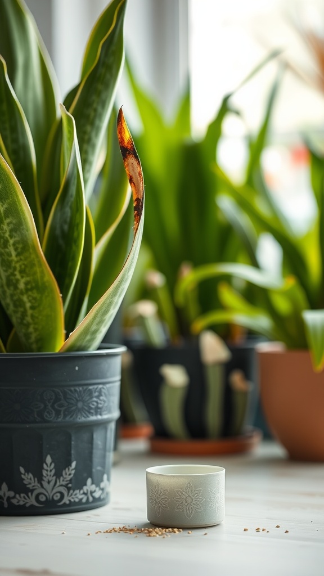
the snake plant leaf located at (123,279) z-depth = 85.7 cm
distance between the black planter located at (195,385) and the spot at pixel (228,148) = 59.2 cm
distance from camera to the small white ceramic dish = 83.7 cm
the spot at pixel (45,369) distance from lens = 87.8 cm
